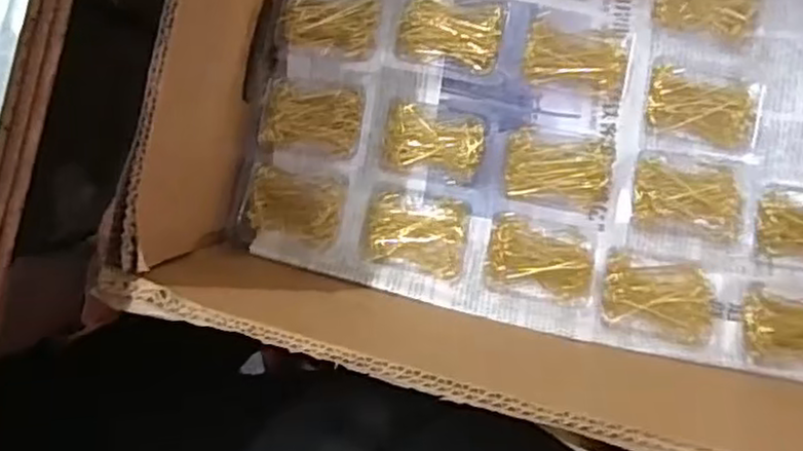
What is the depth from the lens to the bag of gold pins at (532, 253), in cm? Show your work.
Edge pixels: (487, 247), (594, 268)
Real span across the line of sight ≈ 7.8 cm
Span in the image = √((594 - 487)² + (268 - 247)²) = 109 px
Focal length ≈ 710 px
Depth = focal length · real span / span in the image = 710 · 7.8 / 109 = 50.8 cm
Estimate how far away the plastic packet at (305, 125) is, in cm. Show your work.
Edge pixels: (260, 122), (362, 122)
Real span across the line of sight ≈ 7.7 cm
Span in the image = 362 - 260 = 102 px
Depth = focal length · real span / span in the image = 710 · 7.7 / 102 = 53.6 cm
